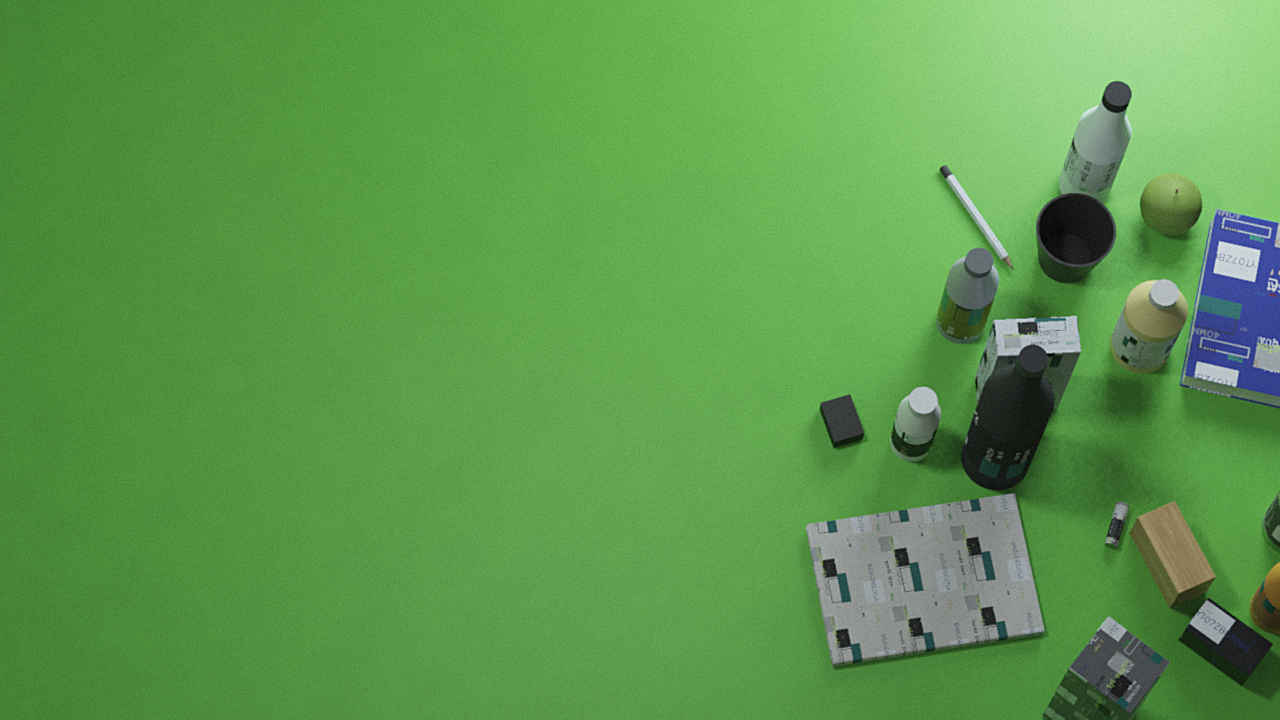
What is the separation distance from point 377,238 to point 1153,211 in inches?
34.17

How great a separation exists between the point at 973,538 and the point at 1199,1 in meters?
0.723

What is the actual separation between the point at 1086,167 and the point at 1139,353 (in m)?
0.214

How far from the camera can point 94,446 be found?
334.0 centimetres

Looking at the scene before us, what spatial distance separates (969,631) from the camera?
3268mm

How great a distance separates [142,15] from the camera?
3531 millimetres

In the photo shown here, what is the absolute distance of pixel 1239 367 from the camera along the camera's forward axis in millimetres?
3361

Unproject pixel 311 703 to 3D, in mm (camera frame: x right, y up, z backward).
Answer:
(-348, -364, -3240)

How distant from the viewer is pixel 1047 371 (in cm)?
326.5

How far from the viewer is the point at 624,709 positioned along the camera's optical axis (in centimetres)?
324.3

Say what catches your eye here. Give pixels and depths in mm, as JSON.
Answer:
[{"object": "box", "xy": [1225, 642], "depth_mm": 3238}, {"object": "book", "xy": [924, 579], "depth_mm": 3288}]

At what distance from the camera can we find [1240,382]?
335.5cm

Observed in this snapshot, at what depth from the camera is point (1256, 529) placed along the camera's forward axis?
332.8 centimetres

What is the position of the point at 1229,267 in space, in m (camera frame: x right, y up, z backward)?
(0.656, 0.103, -3.404)

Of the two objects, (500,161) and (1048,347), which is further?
(500,161)

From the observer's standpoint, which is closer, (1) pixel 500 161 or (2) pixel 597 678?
(2) pixel 597 678

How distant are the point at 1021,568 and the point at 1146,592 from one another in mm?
138
